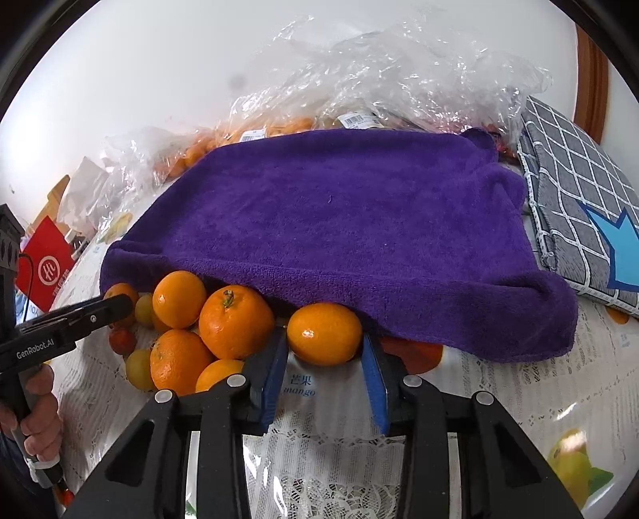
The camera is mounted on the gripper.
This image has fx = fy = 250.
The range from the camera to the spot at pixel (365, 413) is 10 cm.
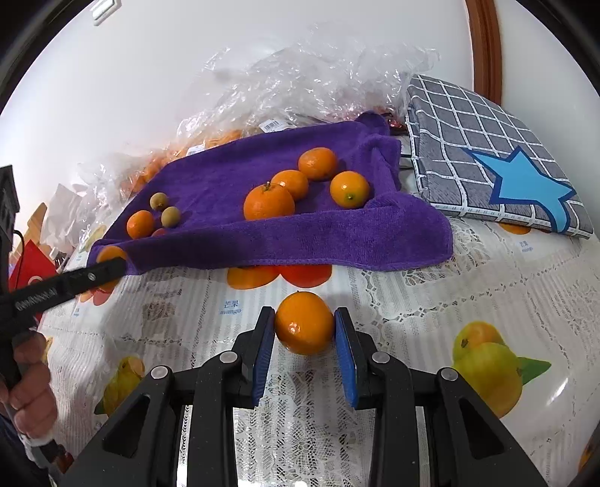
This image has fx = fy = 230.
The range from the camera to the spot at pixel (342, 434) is 9 cm.
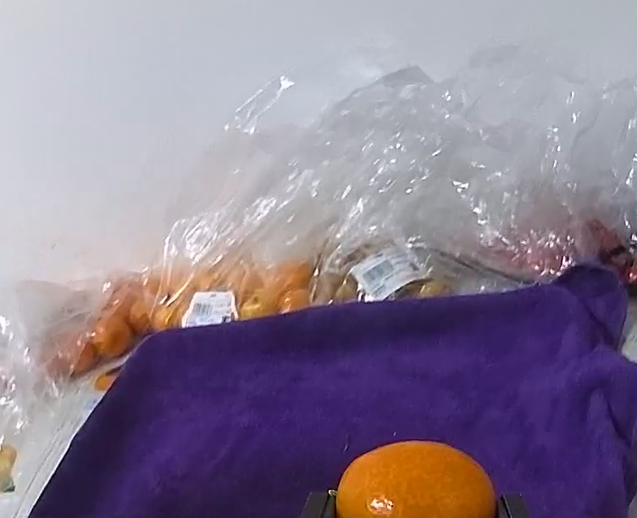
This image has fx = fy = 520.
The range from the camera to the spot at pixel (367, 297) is 39 cm.
